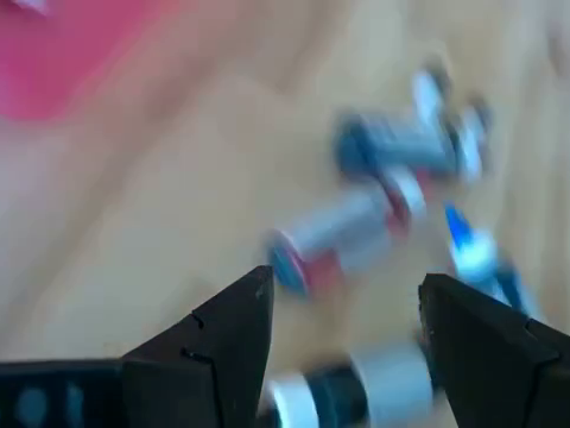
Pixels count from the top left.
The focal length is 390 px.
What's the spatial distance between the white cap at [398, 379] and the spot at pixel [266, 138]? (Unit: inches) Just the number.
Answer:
6
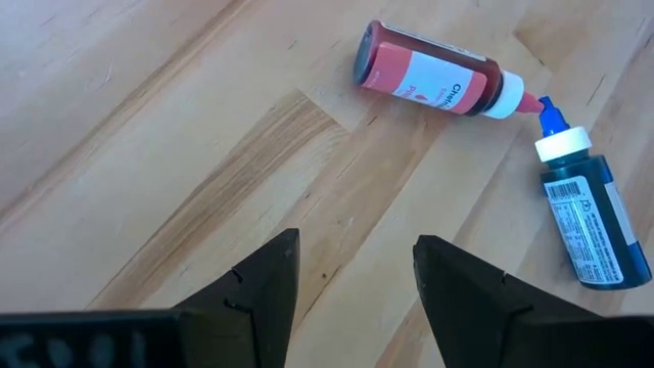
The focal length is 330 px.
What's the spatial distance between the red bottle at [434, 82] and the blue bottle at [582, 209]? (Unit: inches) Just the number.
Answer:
5
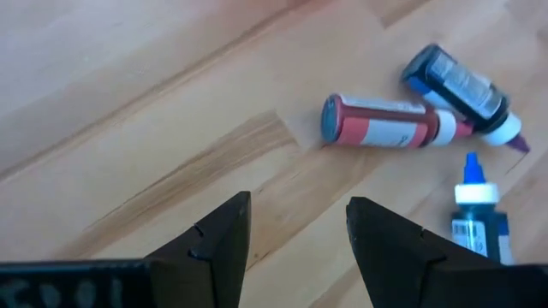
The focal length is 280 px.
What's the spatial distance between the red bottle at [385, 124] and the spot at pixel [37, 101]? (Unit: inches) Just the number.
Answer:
9
